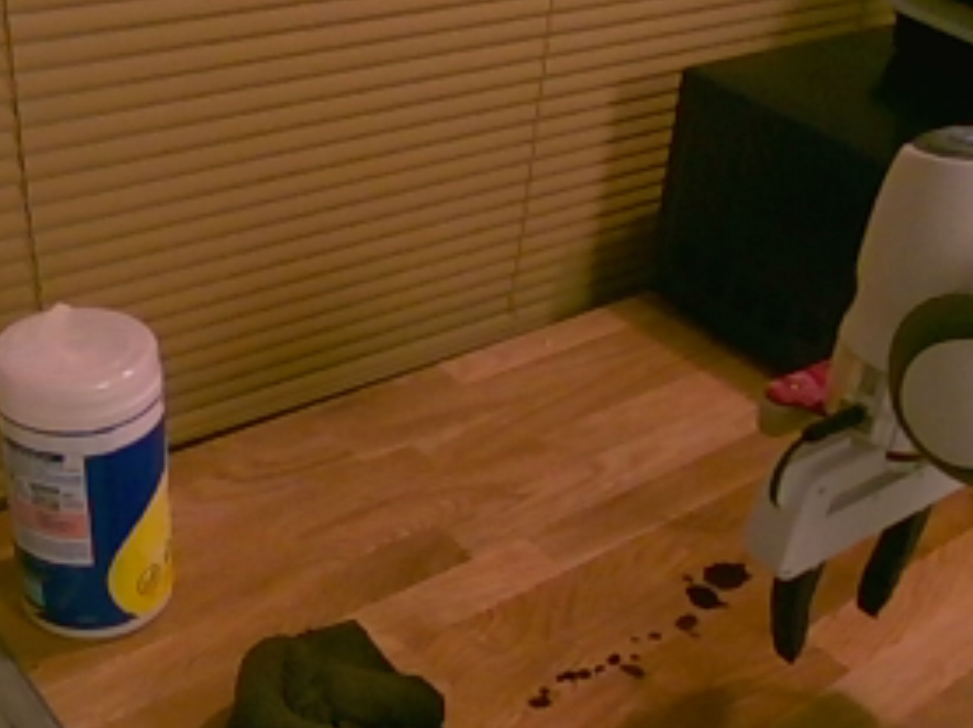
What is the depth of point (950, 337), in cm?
64.9
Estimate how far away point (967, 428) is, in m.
0.648
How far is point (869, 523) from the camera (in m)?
0.843
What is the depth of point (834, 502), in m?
0.808
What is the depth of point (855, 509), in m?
0.823
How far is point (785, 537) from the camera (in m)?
0.796
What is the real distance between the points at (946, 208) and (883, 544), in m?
0.280
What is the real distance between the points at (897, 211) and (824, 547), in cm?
20.3
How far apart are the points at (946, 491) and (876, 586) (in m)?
0.089
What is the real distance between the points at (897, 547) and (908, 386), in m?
0.274
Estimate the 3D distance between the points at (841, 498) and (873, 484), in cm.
2.9
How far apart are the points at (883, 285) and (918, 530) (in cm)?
21.9
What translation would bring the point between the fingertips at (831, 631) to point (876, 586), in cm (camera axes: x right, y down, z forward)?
3.3, -2.9, 1.0
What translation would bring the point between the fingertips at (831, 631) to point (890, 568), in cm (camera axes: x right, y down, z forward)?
3.8, -4.2, -0.5
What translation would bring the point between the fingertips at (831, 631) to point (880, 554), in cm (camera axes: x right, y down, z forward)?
3.2, -5.1, -0.1
